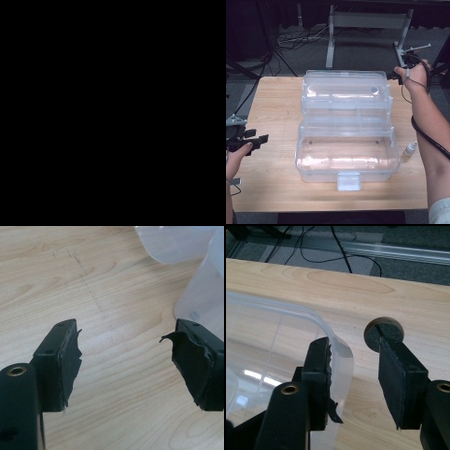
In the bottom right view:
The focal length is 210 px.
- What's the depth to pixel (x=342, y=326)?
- 0.287 m, roughly.
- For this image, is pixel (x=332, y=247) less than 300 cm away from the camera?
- yes
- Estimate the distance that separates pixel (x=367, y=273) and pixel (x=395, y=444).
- My estimate is 1.022 m.
